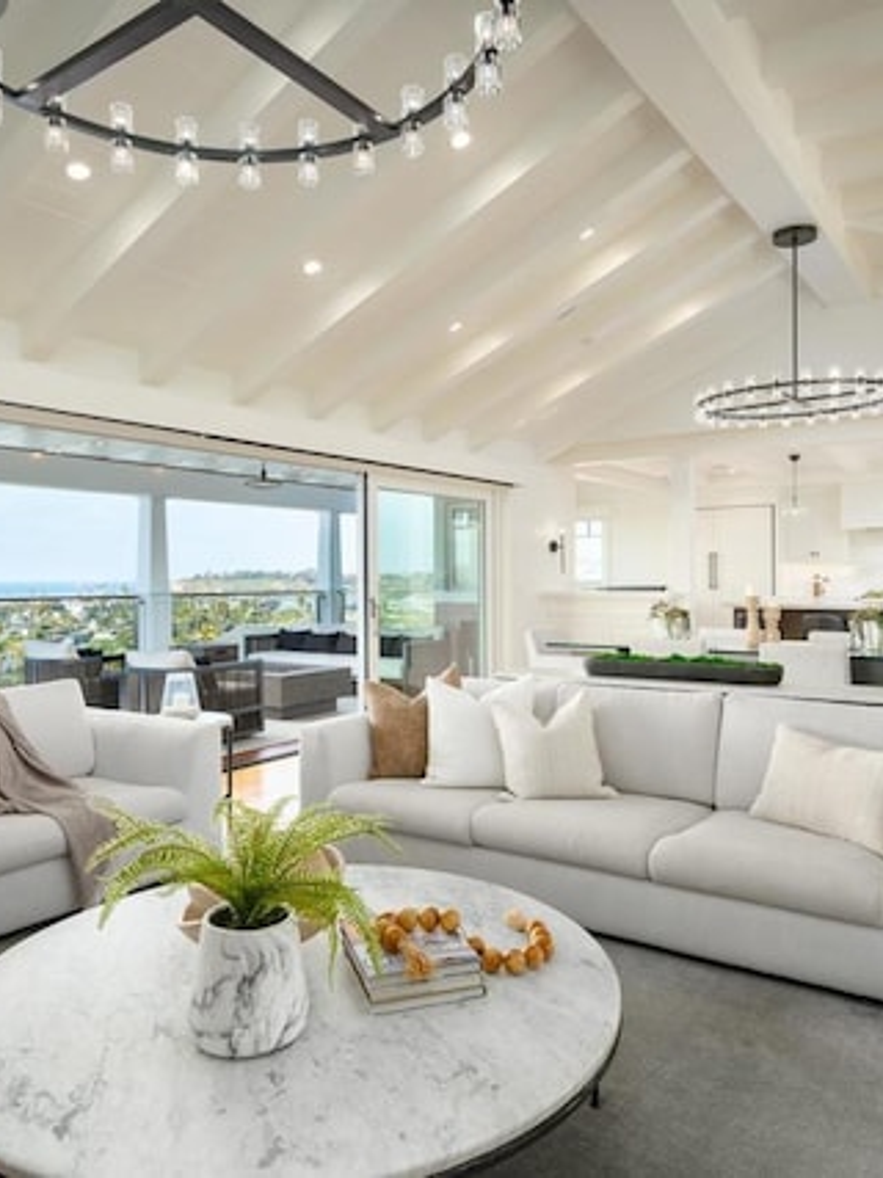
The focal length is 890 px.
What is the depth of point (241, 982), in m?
1.65
